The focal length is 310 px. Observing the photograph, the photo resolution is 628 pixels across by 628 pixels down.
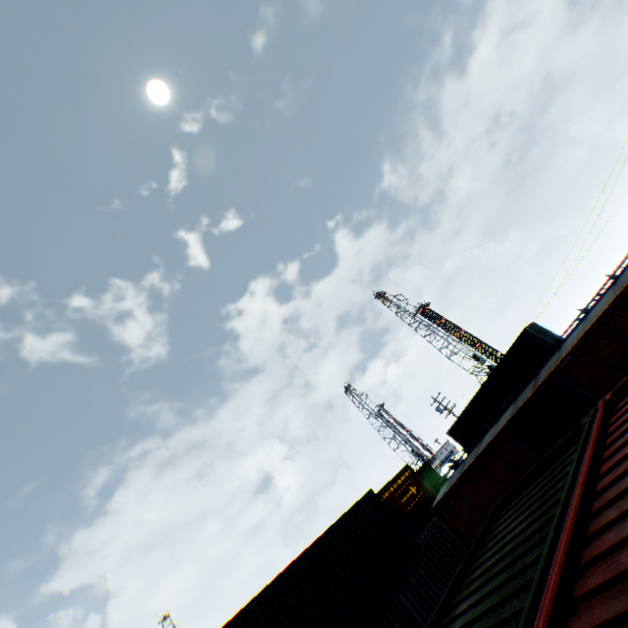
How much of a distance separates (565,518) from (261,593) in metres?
13.0

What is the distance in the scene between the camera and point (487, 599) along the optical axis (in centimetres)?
325

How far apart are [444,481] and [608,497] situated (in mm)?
13353

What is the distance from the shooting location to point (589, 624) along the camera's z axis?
171cm

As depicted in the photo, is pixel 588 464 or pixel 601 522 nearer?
pixel 601 522

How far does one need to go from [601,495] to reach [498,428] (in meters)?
8.95

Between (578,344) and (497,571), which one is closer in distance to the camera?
(497,571)

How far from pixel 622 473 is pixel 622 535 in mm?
869

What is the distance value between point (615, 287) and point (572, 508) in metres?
8.27

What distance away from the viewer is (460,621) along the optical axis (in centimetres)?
337

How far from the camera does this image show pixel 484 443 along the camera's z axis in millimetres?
11234

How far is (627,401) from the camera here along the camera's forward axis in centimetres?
386

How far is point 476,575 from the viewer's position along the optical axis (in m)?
4.05

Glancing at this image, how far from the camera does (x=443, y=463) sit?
6988 cm

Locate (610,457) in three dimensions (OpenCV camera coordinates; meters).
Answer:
(2.93, 1.42, 3.10)

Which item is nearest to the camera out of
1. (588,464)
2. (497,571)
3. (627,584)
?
(627,584)

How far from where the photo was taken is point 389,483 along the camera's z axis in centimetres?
1959

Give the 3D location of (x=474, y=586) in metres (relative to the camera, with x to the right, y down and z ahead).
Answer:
(1.94, 3.30, 3.80)

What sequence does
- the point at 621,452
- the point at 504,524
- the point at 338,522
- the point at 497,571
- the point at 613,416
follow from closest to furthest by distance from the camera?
1. the point at 621,452
2. the point at 497,571
3. the point at 613,416
4. the point at 504,524
5. the point at 338,522

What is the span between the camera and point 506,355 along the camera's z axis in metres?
24.4

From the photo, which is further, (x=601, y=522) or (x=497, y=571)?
(x=497, y=571)

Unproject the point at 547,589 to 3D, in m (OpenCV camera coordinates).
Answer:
(1.52, 1.80, 2.05)

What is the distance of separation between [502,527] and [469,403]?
2545 centimetres
